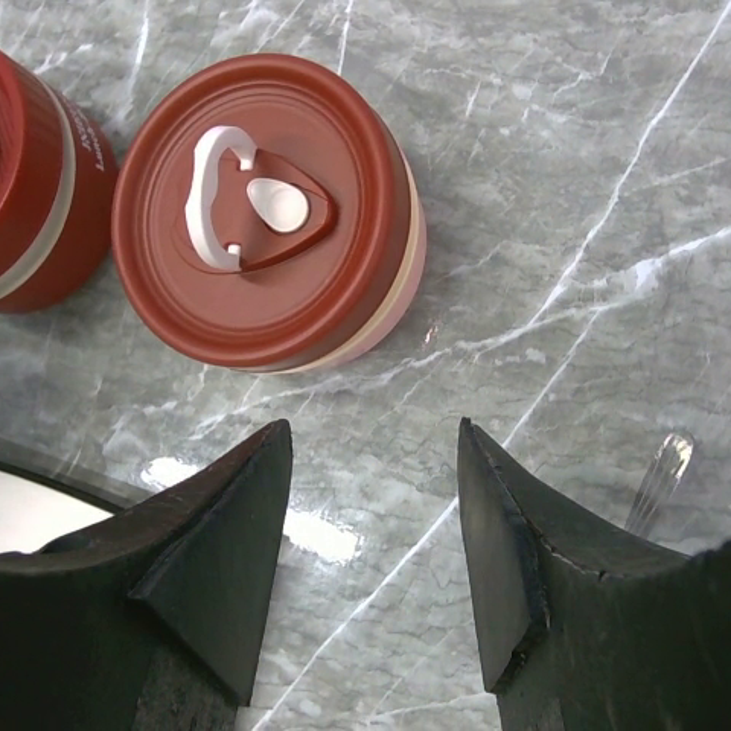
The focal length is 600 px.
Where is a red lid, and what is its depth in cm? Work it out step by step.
Position in the image: (308, 288)
Opposite edges: (204, 359), (321, 67)
Size in pixels = sqrt((321 - 204)**2 + (359 - 67)**2) = 315 px
Actual size ~ 11.0 cm
Depth = focal length * actual size / size in pixels = 600 * 11.0 / 315 = 21.0 cm
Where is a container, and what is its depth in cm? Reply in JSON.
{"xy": [3, 171], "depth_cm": 23.7}
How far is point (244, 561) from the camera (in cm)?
10.6
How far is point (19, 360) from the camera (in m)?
0.308
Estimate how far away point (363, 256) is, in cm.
20.0
